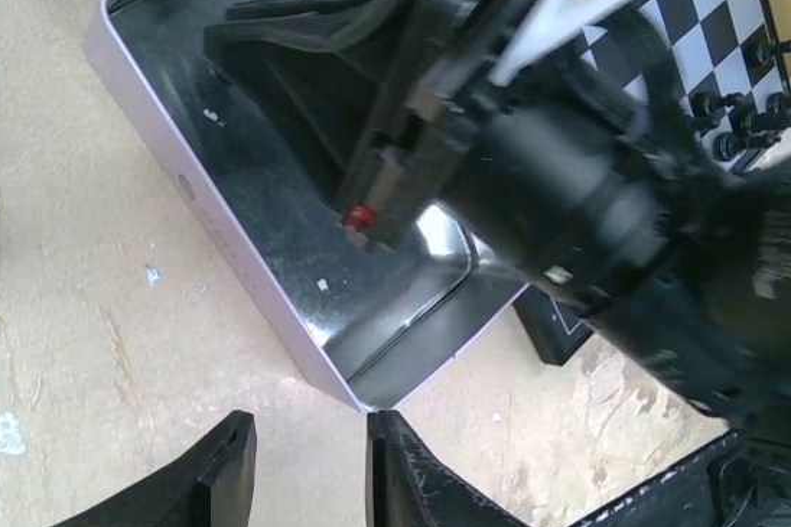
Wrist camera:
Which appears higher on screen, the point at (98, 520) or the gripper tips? The gripper tips are higher in the camera image.
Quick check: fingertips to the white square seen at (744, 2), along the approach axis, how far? About 33.9 cm along the axis.
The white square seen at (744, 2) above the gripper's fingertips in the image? Yes.
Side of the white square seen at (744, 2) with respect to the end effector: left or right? Hmm, right.
